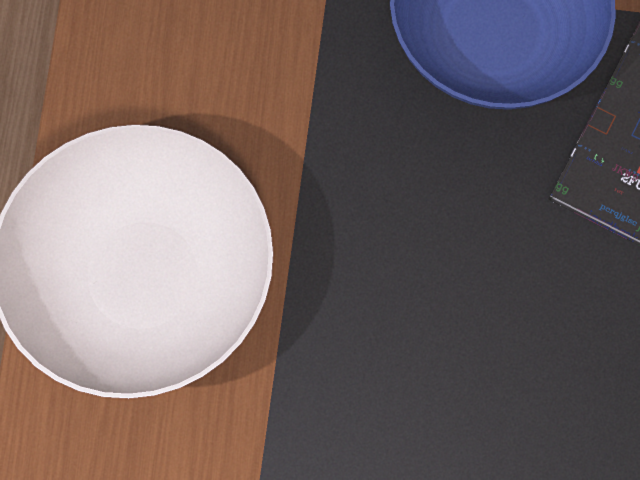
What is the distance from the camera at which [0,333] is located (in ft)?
5.157

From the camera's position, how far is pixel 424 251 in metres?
0.791

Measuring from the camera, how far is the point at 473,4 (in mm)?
841

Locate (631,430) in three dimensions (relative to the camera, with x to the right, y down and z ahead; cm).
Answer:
(21.9, 13.4, 75.6)

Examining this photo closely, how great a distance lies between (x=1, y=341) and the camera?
1.569 meters

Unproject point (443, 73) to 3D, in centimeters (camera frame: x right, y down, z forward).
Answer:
(9.4, -12.6, 81.5)

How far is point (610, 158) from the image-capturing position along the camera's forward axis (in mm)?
801

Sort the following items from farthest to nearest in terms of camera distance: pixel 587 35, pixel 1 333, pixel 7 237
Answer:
pixel 1 333 → pixel 587 35 → pixel 7 237

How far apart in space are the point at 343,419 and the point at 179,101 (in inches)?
10.69

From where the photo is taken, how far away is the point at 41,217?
2.517ft

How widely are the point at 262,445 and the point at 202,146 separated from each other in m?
0.214

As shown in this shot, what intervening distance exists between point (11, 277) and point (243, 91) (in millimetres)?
224

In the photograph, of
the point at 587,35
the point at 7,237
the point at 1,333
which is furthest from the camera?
the point at 1,333

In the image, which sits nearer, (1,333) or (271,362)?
(271,362)

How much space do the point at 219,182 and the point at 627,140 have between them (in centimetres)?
30.6

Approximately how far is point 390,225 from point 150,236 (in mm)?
177

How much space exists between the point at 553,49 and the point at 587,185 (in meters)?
0.113

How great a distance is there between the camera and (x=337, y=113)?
0.820m

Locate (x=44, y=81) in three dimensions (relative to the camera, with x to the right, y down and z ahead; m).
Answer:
(-0.431, -0.248, 1.681)

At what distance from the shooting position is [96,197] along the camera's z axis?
2.578 ft

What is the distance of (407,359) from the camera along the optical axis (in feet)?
2.522

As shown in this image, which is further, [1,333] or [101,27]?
[1,333]
